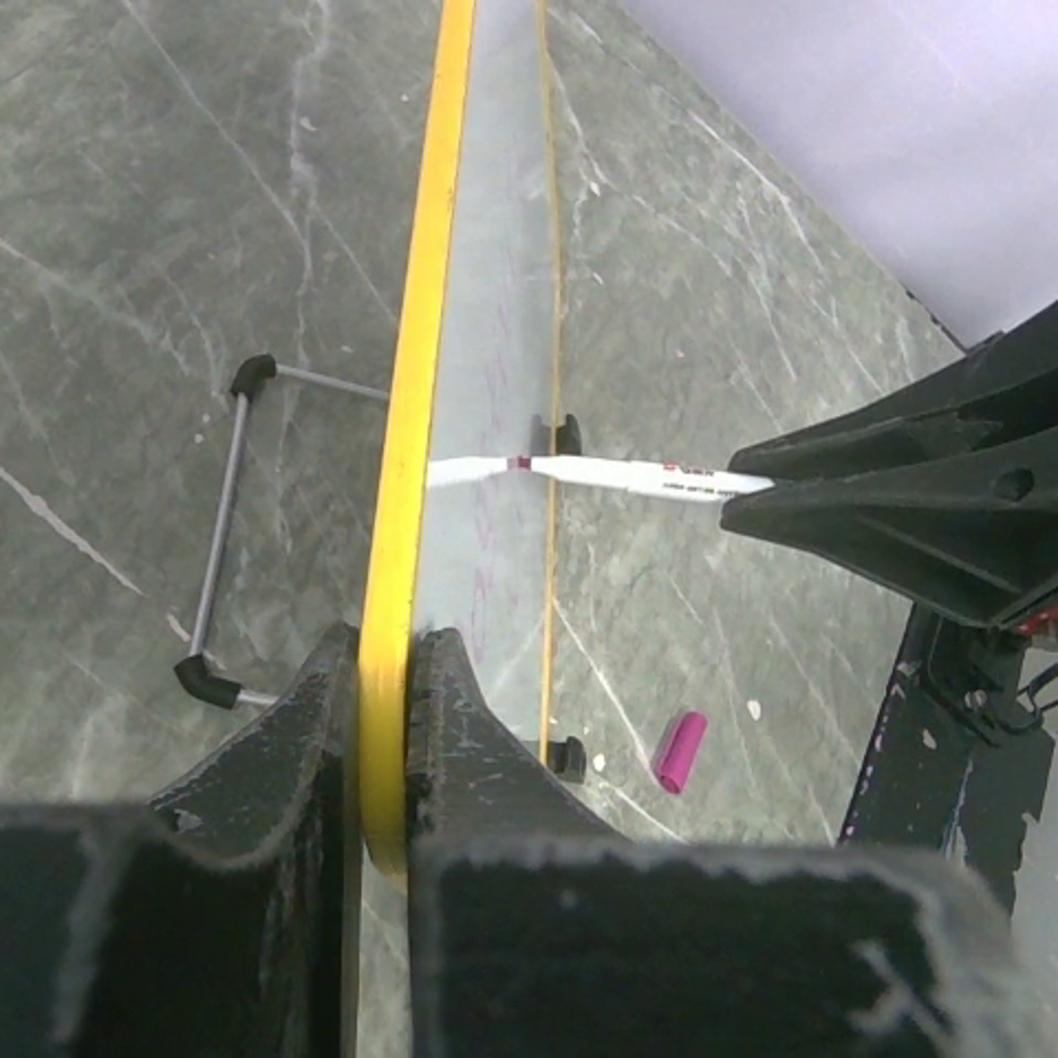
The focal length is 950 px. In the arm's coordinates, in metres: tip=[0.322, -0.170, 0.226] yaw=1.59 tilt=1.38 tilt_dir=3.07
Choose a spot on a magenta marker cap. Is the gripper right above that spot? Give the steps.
Magenta marker cap: at (684, 737)
Spot straight below the gripper: (139, 846)
Gap right in the picture ≈ 0.244 m
Gap up in the picture ≈ 0.071 m
Picture right, in the arm's axes = (cos(yaw), sin(yaw)) = (cos(1.59), sin(1.59)) = (-0.019, 1.000)
Picture up, in the arm's axes = (-sin(yaw), cos(yaw)) = (-1.000, -0.019)
Move = gap right × picture right + gap up × picture up = 0.244 × (-0.019, 1.000) + 0.071 × (-1.000, -0.019) = (-0.076, 0.243) m
New position = tip + move = (0.322, -0.170) + (-0.076, 0.243) = (0.246, 0.073) m
Distance to move = √((-0.076)² + 0.243²) = 0.255 m
Lined up (within 0.02 m)? 0.255 ≥ 0.02, so no
